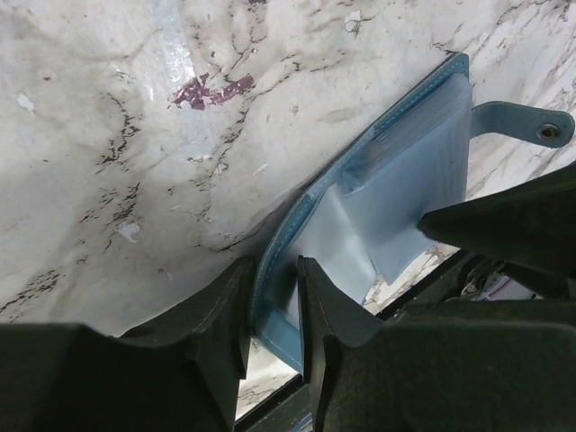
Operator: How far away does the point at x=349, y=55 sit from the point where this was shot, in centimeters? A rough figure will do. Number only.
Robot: 13
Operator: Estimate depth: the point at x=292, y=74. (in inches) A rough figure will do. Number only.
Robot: 5
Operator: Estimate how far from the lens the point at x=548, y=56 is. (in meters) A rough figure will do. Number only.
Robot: 0.22
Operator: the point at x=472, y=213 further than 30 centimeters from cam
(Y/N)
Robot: N
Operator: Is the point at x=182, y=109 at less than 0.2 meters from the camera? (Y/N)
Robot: Y
